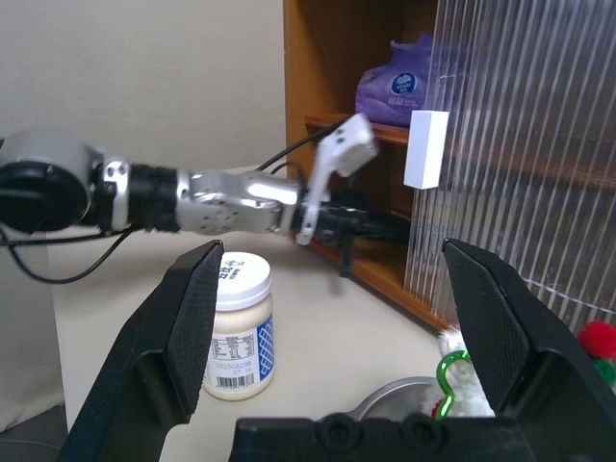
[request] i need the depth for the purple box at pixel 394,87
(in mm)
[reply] Somewhere near 373 millimetres.
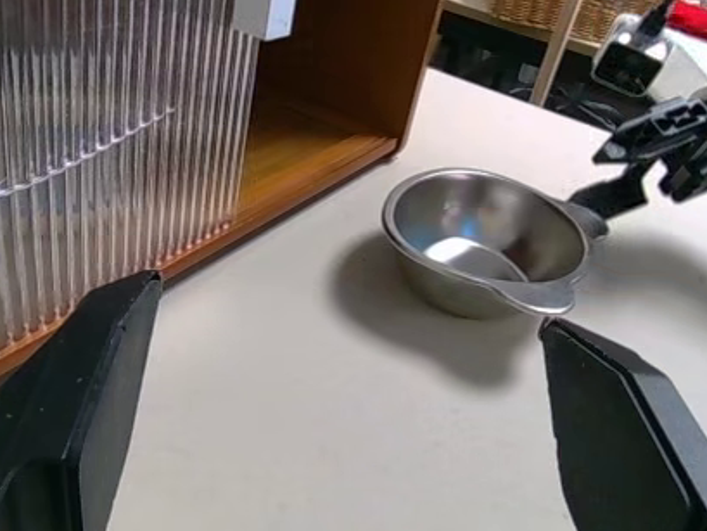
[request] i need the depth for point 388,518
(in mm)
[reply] Somewhere near 259 millimetres.
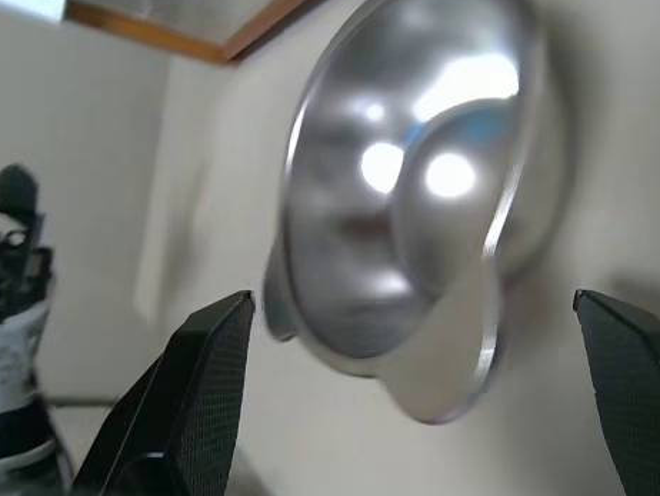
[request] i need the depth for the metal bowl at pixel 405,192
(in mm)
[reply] Somewhere near 205 millimetres.
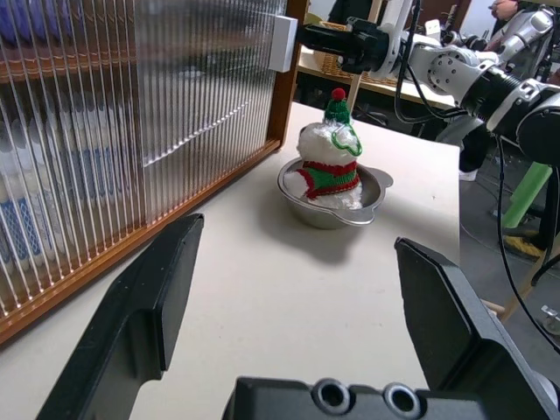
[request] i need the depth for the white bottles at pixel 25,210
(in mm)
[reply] Somewhere near 196 millimetres.
